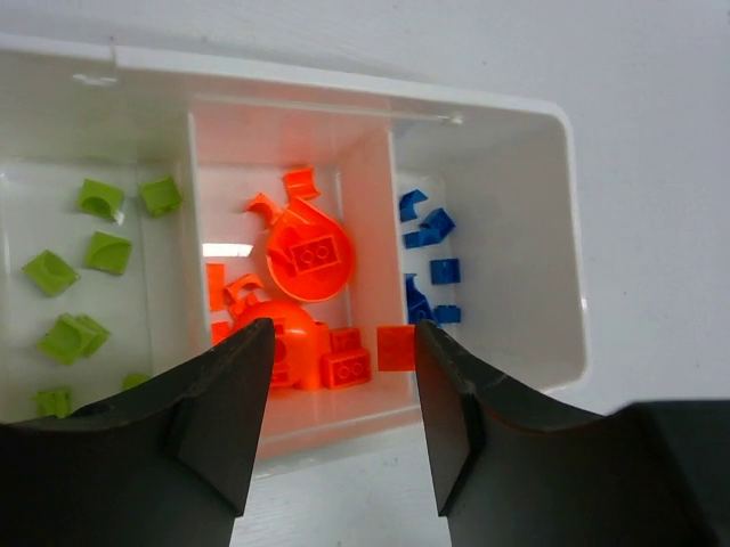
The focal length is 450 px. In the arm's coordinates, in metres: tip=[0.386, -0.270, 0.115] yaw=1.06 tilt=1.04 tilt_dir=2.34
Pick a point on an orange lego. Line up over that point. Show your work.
Orange lego: pixel (396, 348)
Spot straight below the gripper: (286, 324)
Gap right in the image: about 0.016 m
Gap up in the image: about -0.006 m
Image right, in the arm's axes = (cos(yaw), sin(yaw)) = (cos(1.06), sin(1.06)) = (0.489, 0.872)
Image up, in the arm's axes = (-sin(yaw), cos(yaw)) = (-0.872, 0.489)
Move = gap right * image right + gap up * image up = 0.016 * (0.489, 0.872) + (-0.006) * (-0.872, 0.489) = (0.013, 0.011) m
Goal = tip + move = (0.386, -0.270) + (0.013, 0.011) = (0.399, -0.259) m
Distance to move = sqrt(0.013^2 + 0.011^2) = 0.017 m
Lined up to begin with (within 0.02 m)? 0.017 < 0.02, so yes
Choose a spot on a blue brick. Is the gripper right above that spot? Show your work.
Blue brick: pixel (445, 270)
Spot straight below the gripper: (286, 324)
Gap right in the image: about 0.105 m
Gap up in the image: about 0.033 m
Image right, in the arm's axes = (cos(yaw), sin(yaw)) = (cos(1.06), sin(1.06)) = (0.489, 0.872)
Image up, in the arm's axes = (-sin(yaw), cos(yaw)) = (-0.872, 0.489)
Move = gap right * image right + gap up * image up = 0.105 * (0.489, 0.872) + 0.033 * (-0.872, 0.489) = (0.023, 0.108) m
Goal = tip + move = (0.386, -0.270) + (0.023, 0.108) = (0.409, -0.162) m
Distance to move = sqrt(0.023^2 + 0.108^2) = 0.110 m
Lined up (within 0.02 m)? 0.110 >= 0.02, so no
